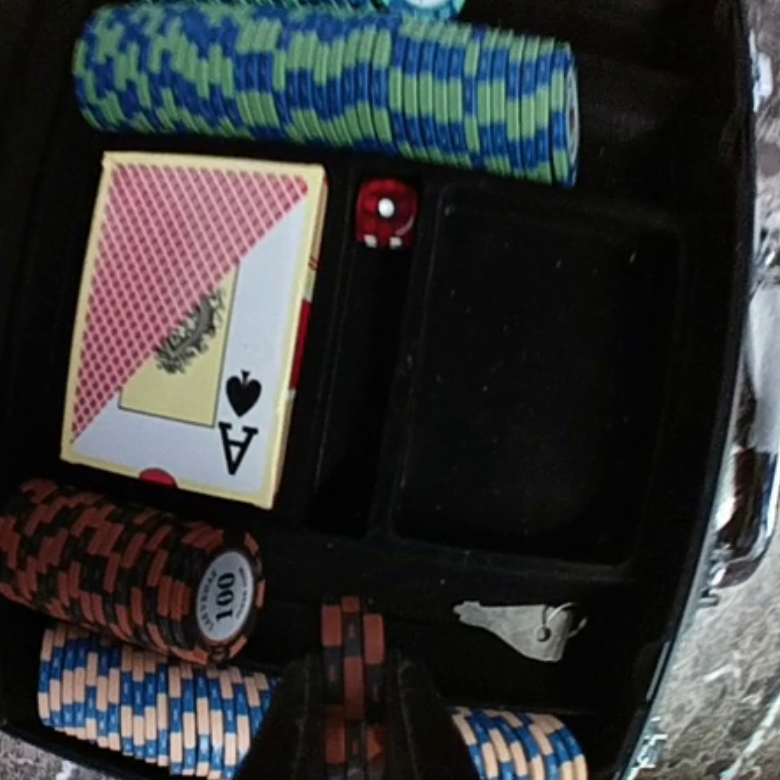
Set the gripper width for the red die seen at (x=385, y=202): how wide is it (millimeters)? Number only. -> 16
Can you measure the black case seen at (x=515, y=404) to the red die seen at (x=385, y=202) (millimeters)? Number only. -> 67
